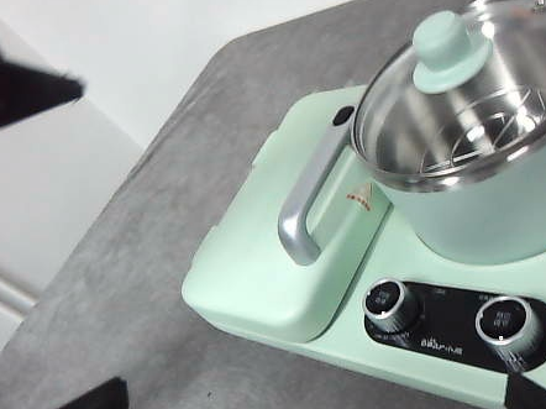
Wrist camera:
From the wrist camera's view, toward which side should the lid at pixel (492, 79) be moved to get in line with the gripper?
left
Quick question: up or down in the image to get the gripper away from the lid?
down
